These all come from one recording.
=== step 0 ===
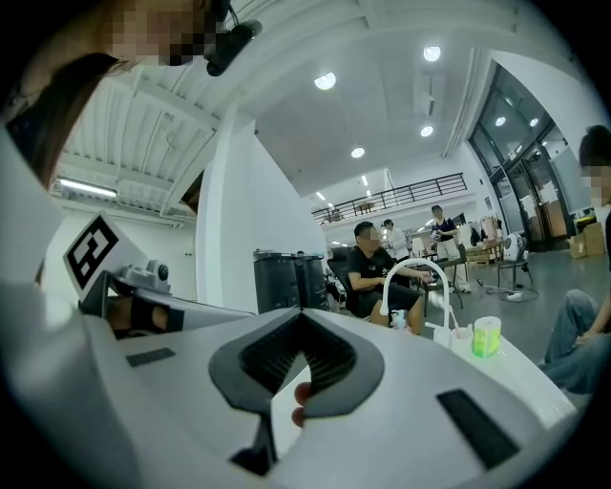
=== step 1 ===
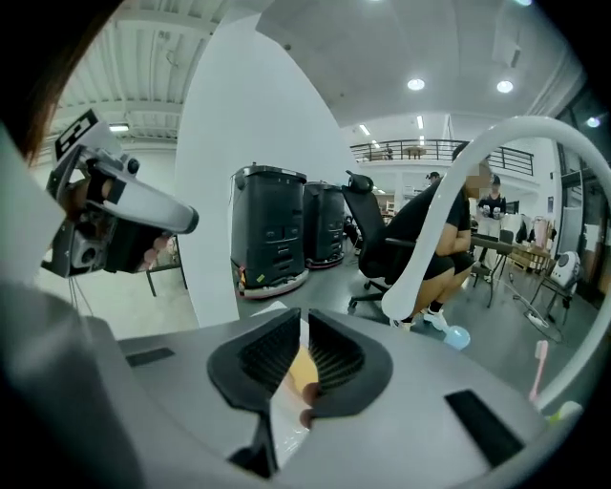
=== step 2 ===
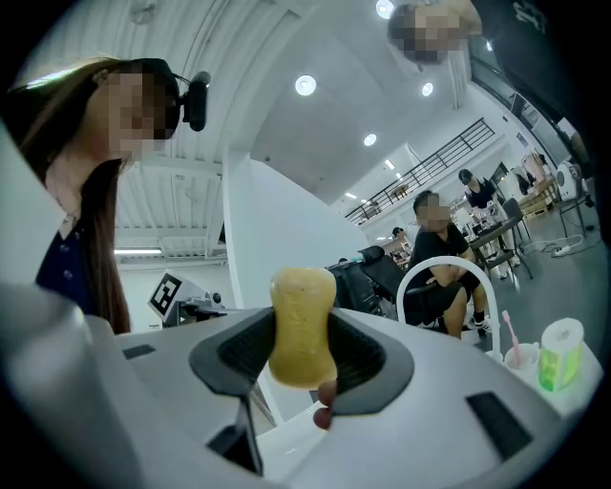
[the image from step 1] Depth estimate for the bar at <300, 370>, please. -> 0.19 metres.
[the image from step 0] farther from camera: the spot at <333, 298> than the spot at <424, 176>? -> No.
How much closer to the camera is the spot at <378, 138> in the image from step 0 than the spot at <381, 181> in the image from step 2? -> 1.17 metres.
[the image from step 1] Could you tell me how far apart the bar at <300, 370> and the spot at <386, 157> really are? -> 6.61 metres.
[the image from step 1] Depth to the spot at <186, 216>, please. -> 0.10 metres.
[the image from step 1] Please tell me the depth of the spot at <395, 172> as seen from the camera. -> 4.48 metres.
